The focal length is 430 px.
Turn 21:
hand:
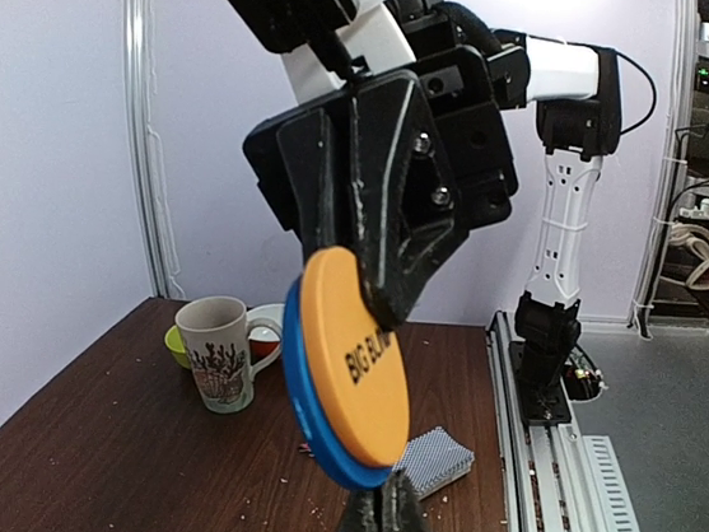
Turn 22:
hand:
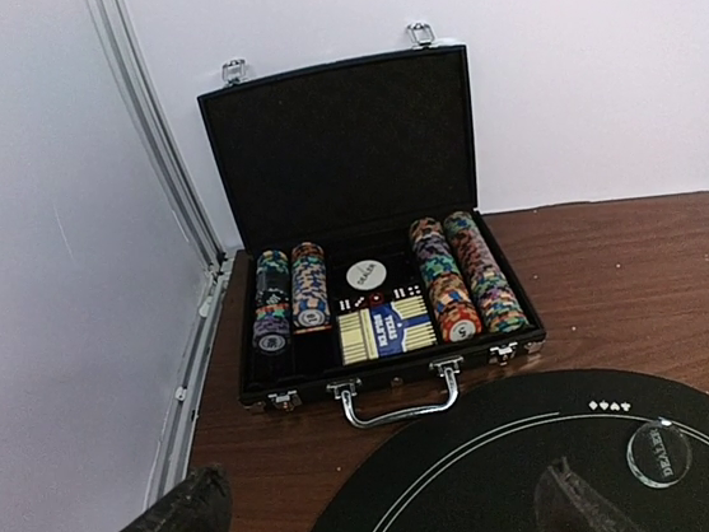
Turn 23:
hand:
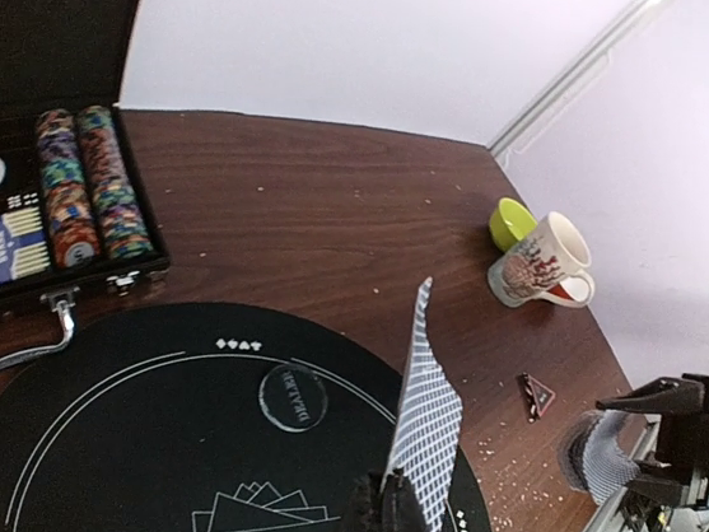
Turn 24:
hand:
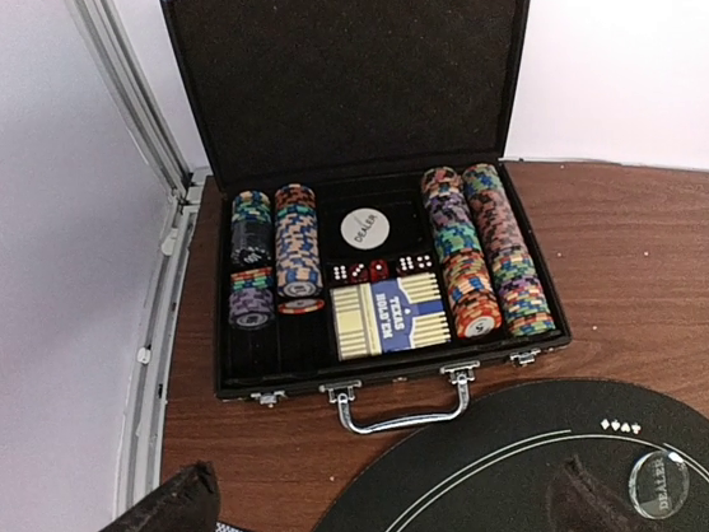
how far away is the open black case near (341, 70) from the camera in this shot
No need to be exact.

34 cm

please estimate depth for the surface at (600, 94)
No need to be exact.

39 cm

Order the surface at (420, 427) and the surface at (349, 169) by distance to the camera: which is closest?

The surface at (420, 427)

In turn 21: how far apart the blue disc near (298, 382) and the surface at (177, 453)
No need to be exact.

50 cm

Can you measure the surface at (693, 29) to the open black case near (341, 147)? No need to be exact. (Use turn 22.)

50 cm

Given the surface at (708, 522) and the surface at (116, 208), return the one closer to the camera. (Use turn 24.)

The surface at (708, 522)

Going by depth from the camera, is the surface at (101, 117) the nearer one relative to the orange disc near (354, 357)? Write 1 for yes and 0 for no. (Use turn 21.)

0

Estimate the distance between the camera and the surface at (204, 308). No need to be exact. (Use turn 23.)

37 cm

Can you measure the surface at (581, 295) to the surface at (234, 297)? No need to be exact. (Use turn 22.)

42 cm

